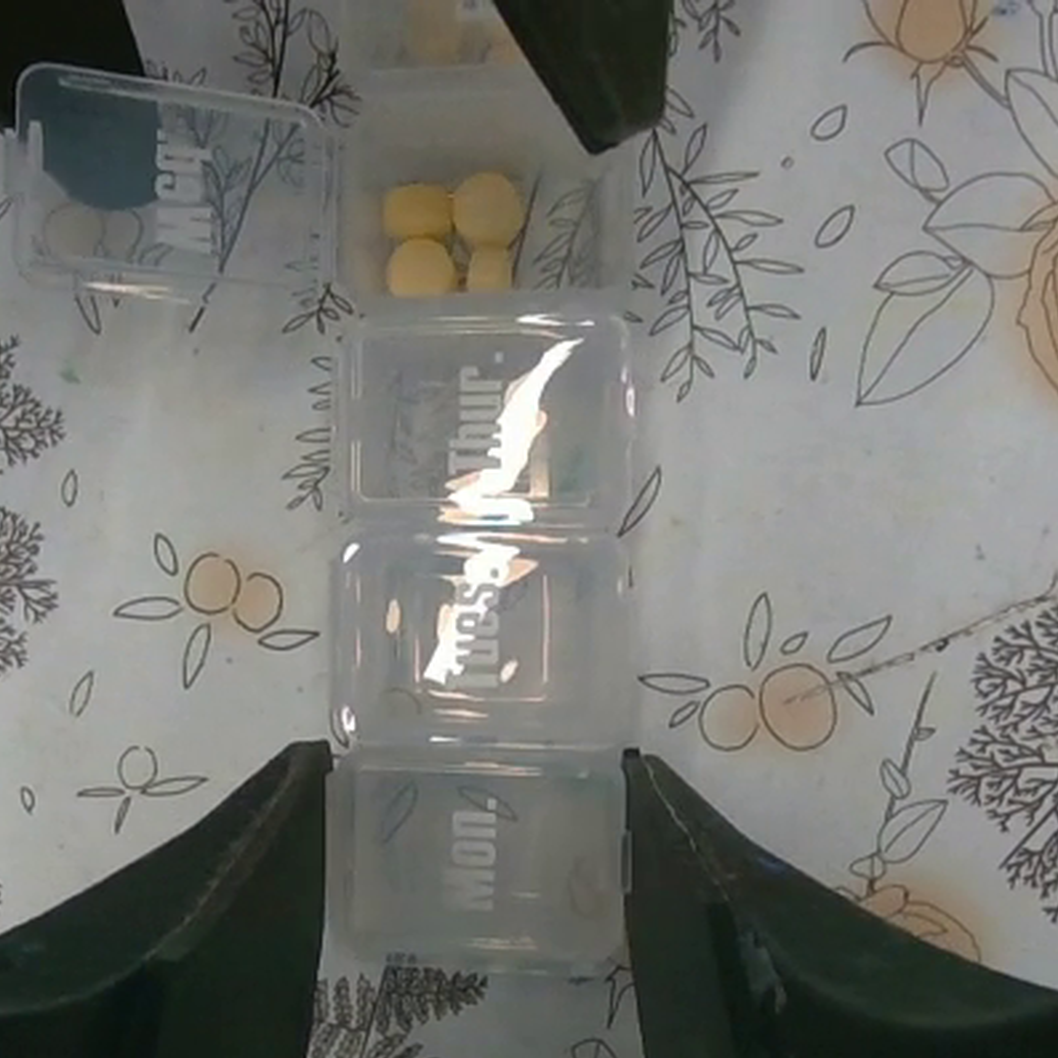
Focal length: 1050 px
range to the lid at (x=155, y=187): 15.3 centimeters.
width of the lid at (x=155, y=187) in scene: 3.3 centimeters.
